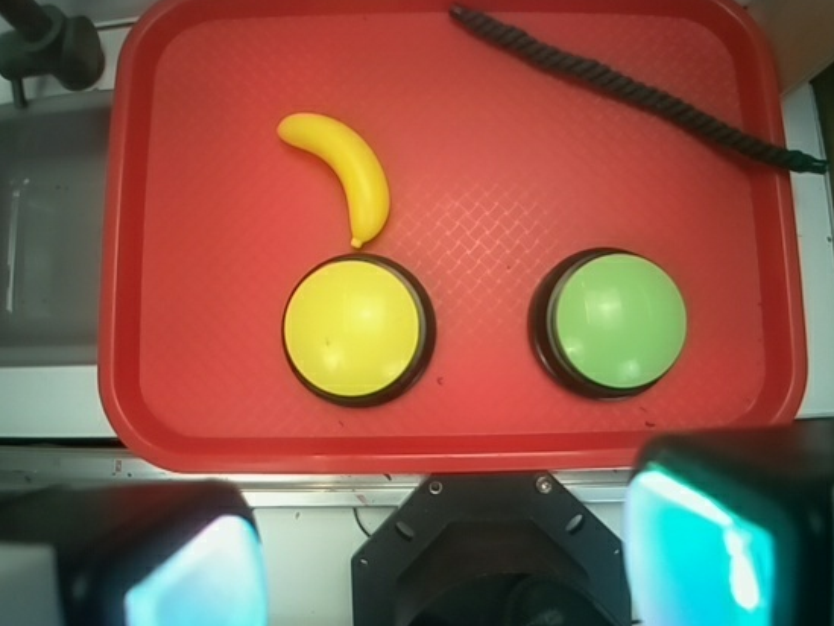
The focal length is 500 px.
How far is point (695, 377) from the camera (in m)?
0.313
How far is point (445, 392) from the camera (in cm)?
31.0
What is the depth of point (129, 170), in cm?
31.1
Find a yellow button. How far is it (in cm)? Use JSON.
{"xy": [354, 328], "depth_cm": 27.9}
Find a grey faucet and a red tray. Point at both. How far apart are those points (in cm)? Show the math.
Grey faucet: at (41, 43), depth ≈ 29.0 cm
Red tray: at (202, 354), depth ≈ 31.2 cm
Gap in the image plane ≈ 22.8 cm
Depth gap = 31.2 − 29.0 = 2.2 cm
Distance = √(gap in the image plane² + depth gap²) = √(22.8² + 2.2²) = 22.9 cm
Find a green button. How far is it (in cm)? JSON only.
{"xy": [614, 322], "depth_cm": 28.1}
